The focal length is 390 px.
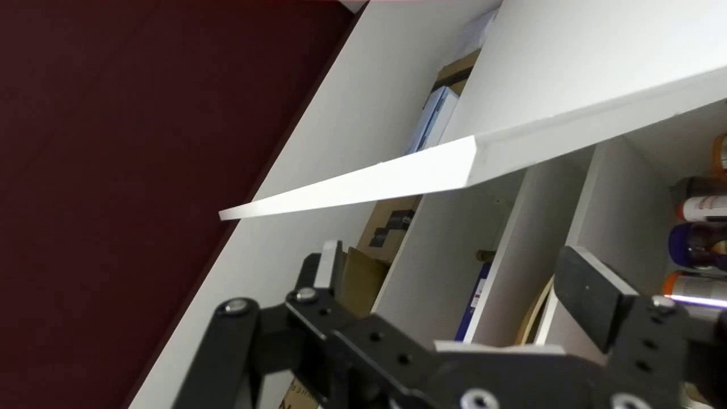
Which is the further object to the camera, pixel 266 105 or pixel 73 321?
pixel 266 105

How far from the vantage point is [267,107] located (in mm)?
1456

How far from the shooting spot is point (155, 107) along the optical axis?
50.74 inches

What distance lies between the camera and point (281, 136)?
1.464 m

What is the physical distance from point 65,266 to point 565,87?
1401mm

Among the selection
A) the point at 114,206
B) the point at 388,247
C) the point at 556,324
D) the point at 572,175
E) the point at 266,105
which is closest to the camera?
the point at 556,324

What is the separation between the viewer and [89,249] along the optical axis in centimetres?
118.8

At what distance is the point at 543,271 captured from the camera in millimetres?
756

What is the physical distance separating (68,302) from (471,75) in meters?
1.377

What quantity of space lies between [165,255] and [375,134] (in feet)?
2.793

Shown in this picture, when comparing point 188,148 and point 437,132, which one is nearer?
point 437,132

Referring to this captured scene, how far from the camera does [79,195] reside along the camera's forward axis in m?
1.184

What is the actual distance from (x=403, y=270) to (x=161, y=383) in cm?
79.4

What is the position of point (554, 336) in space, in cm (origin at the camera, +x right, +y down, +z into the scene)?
(29.3, 19.7, 58.0)

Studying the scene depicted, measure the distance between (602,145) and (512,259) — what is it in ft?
0.830

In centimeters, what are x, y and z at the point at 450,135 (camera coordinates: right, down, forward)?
(25.1, -18.6, 105.6)

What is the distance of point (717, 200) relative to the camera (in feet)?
1.597

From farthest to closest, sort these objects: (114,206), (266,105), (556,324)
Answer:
1. (266,105)
2. (114,206)
3. (556,324)

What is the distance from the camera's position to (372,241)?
45.30 inches

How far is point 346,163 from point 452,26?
2.168ft

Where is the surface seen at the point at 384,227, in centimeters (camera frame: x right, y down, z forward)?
(7.8, 6.9, 113.9)

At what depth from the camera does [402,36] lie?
157.6 centimetres

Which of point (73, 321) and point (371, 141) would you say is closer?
point (73, 321)
